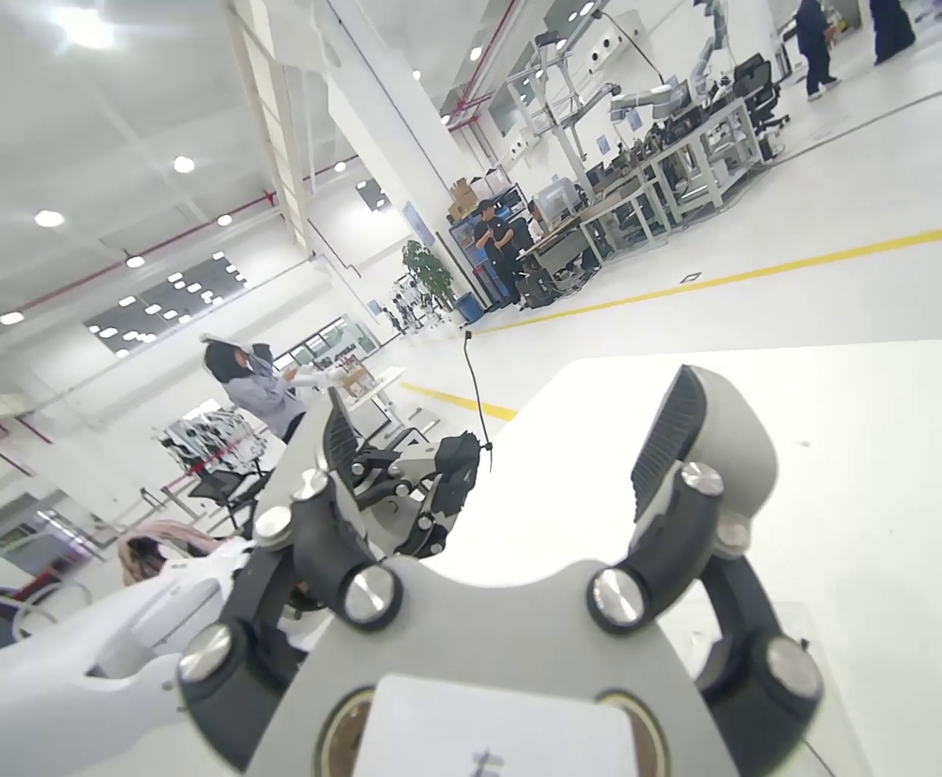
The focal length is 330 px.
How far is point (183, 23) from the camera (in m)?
3.09
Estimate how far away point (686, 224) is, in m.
3.49
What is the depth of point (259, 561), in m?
0.08
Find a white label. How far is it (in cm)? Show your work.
Position in the image: (423, 727)
Endpoints: (366, 725), (630, 725)
Span in pixels = 630 − 366 = 264 px
Physical span ≈ 3.7 cm
Depth = focal length × physical span / span in pixels = 330 × 3.7 / 264 = 4.6 cm
